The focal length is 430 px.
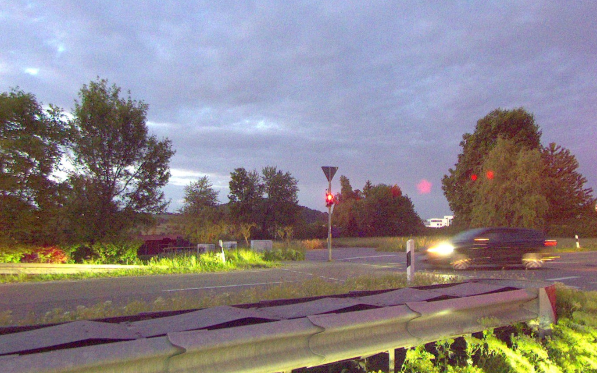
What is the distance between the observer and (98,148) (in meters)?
15.5

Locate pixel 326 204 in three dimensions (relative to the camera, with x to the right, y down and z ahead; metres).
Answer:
(1.29, 0.87, 20.66)

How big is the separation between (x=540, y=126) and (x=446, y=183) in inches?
358

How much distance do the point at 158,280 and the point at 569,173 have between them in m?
36.5

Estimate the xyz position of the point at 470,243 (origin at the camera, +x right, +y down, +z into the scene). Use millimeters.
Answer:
(6038, 1954, 15491)

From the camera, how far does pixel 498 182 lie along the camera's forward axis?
3451 cm

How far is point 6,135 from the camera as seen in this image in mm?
15792

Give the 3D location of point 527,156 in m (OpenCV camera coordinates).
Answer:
(16.97, -2.06, 33.36)

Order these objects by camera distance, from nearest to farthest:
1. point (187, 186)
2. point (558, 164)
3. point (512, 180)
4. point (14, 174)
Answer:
point (14, 174), point (512, 180), point (558, 164), point (187, 186)

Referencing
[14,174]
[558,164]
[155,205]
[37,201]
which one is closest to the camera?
[14,174]

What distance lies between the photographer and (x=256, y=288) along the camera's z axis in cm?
1018

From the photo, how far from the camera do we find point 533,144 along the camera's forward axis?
40.5 metres

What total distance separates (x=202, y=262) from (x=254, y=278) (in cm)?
549

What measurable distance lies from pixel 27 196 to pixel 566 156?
40702mm

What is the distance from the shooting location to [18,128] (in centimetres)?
1446

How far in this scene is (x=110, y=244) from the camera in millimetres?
16523

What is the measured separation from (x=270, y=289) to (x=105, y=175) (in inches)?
343

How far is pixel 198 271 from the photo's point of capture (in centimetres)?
1471

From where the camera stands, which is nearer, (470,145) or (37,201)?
(37,201)

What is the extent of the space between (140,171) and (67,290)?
808 centimetres

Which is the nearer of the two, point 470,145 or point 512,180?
point 512,180

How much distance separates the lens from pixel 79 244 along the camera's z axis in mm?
15924
